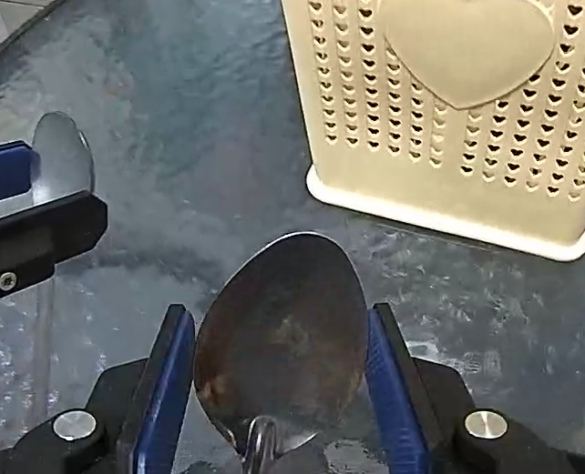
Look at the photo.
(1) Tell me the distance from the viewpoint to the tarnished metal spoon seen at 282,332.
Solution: Roughly 119 mm from the viewpoint.
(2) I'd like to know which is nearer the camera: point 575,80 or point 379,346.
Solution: The nearer one is point 379,346.
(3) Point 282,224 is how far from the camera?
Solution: Approximately 259 mm.
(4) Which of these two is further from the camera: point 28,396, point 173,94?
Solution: My answer is point 173,94.
